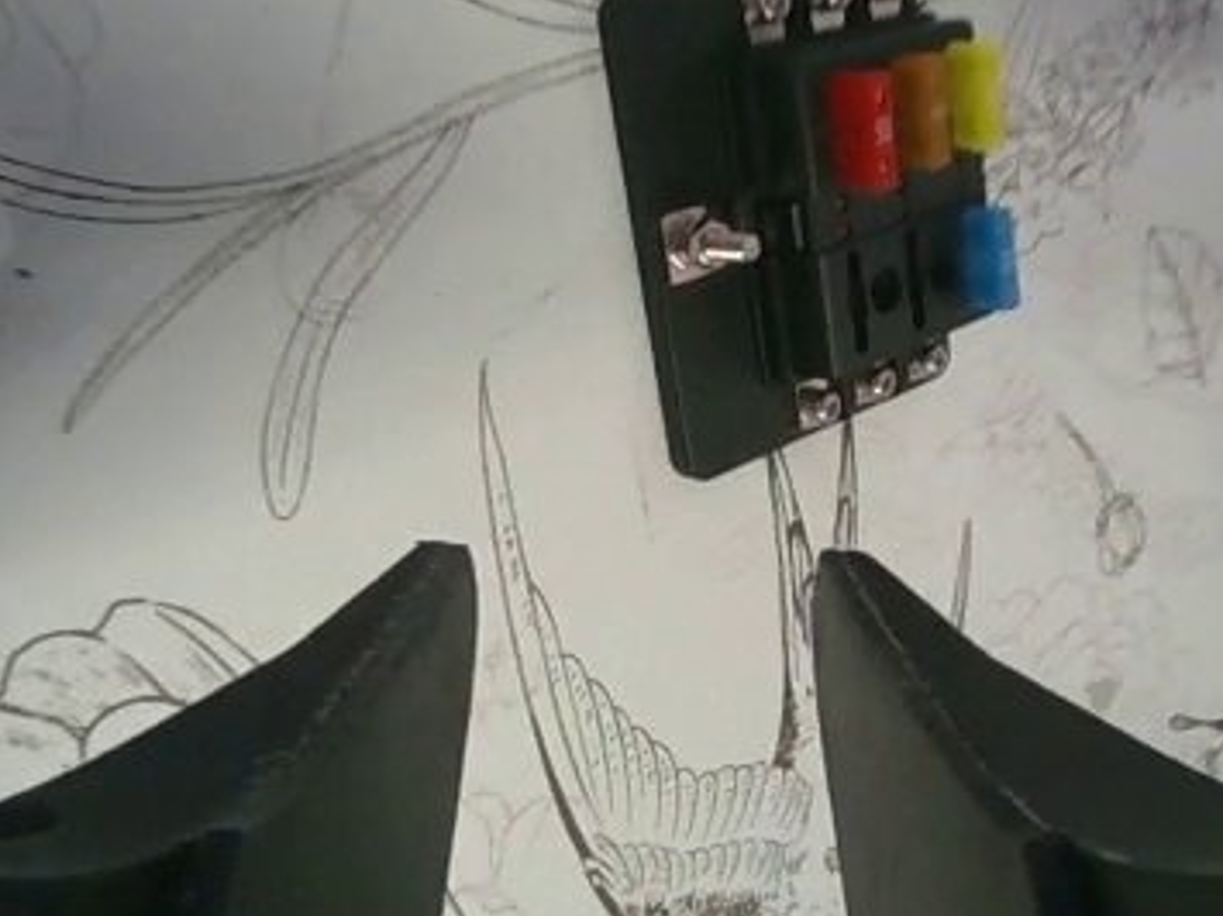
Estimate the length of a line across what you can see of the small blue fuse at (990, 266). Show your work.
Physical size ≈ 1.9 cm
Edge pixels: (990, 208), (990, 311)
Size in pixels = 311 − 208 = 103 px
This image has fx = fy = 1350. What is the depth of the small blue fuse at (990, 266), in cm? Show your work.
Distance from the camera = focal length × physical size / size in pixels = 1350 × 1.9 / 103 = 24.9 cm
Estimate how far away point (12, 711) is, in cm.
18.0
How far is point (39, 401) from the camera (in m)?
0.176
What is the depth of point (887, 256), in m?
0.239
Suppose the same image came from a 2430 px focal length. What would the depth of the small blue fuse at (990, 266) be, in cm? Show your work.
Distance from the camera = focal length × physical size / size in pixels = 2430 × 1.9 / 103 = 44.8 cm
